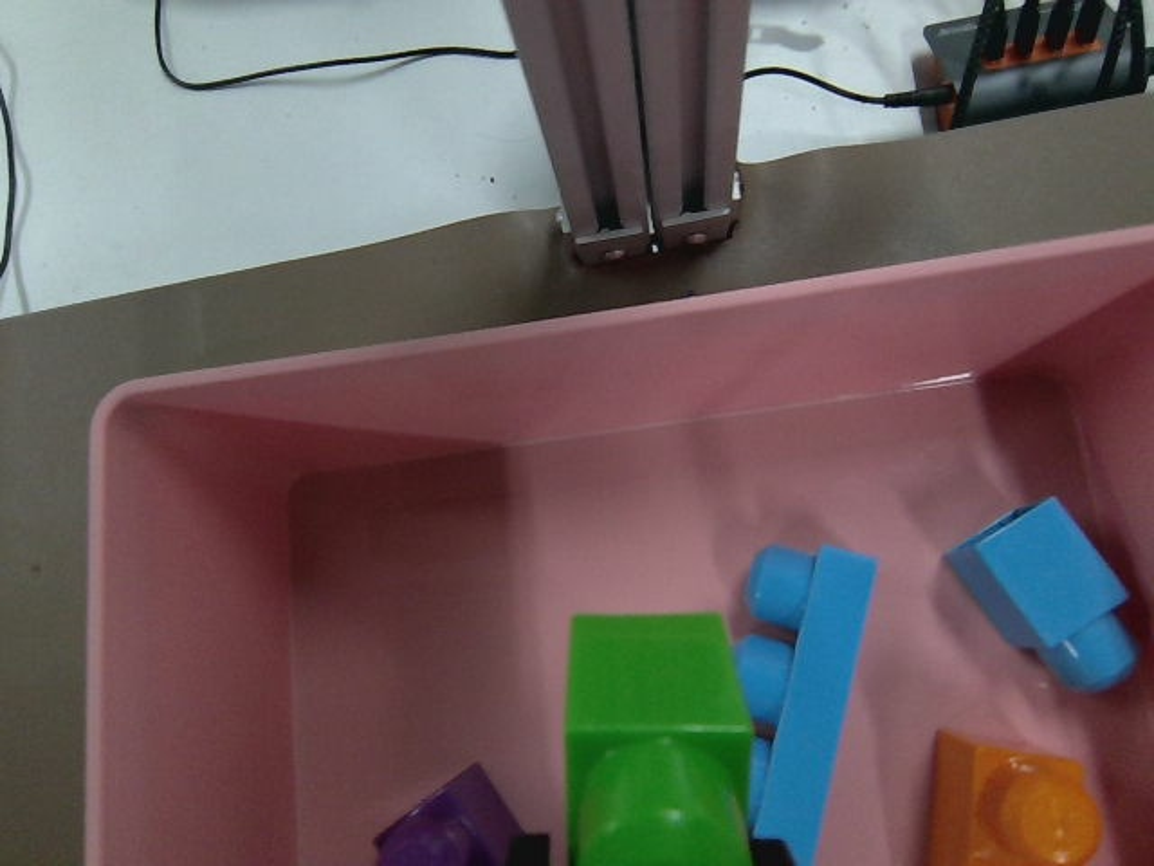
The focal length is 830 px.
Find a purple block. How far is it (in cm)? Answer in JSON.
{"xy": [462, 825], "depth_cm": 25.7}
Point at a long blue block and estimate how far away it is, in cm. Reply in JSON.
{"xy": [826, 617], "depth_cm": 27.1}
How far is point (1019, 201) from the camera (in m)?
0.328
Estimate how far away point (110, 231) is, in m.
0.510
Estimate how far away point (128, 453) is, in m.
0.253
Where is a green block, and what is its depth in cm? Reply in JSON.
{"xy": [659, 729], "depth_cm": 13.0}
